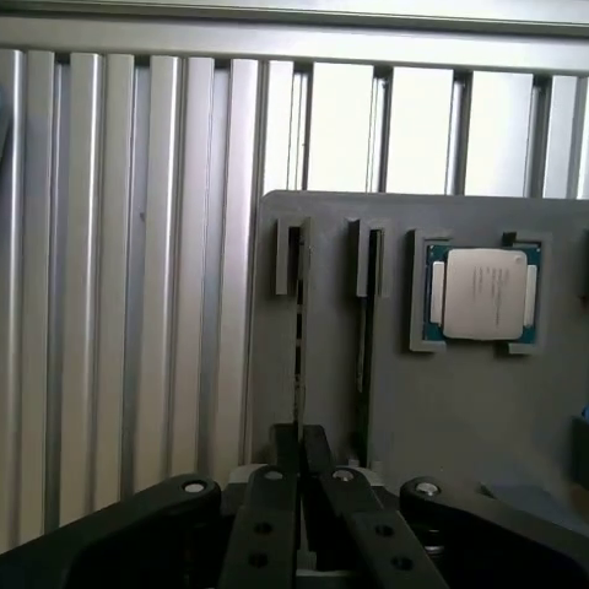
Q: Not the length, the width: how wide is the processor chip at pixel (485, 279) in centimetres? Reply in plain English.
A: For the processor chip at pixel (485, 279), the width is 3.8 cm.
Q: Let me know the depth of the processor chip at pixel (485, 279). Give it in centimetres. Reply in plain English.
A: The range from the camera to the processor chip at pixel (485, 279) is 22.1 cm.
